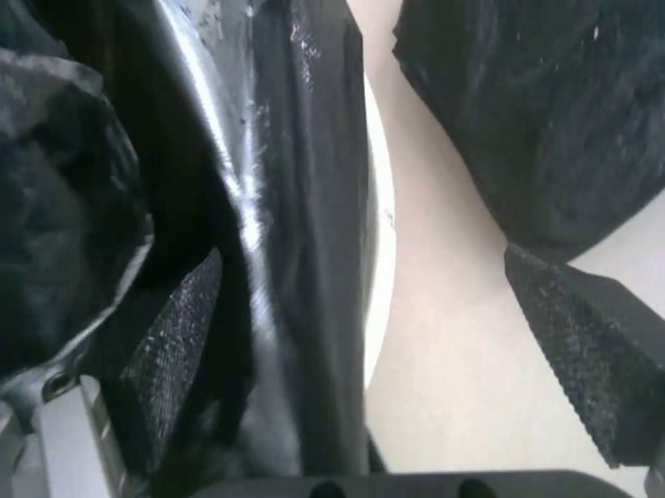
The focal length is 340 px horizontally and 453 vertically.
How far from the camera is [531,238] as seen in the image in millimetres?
368

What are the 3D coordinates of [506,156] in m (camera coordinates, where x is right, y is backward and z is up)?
(0.189, -0.370, 0.076)

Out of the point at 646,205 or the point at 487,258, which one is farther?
the point at 487,258

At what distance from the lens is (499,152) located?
37.4 centimetres

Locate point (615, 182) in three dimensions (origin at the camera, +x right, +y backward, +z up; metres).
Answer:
(0.275, -0.328, 0.049)

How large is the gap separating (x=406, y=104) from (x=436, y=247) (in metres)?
0.16

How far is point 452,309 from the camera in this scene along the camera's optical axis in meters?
0.49

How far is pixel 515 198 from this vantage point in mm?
371

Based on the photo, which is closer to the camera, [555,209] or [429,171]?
[555,209]

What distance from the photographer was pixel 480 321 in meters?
0.47

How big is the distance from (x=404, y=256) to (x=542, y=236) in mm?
200

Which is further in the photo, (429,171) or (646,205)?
(429,171)

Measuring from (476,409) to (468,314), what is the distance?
0.11 m

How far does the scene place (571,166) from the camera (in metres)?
0.34

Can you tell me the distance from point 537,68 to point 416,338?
322 mm

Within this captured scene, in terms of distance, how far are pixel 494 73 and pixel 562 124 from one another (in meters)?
0.08

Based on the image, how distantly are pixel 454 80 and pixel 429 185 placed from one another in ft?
0.40

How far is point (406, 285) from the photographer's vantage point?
1.744 ft

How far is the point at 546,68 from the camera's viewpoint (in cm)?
33.6

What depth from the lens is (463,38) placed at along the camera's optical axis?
0.38 meters

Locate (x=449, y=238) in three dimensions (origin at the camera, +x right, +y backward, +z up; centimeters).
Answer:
(16.3, -48.0, 1.1)
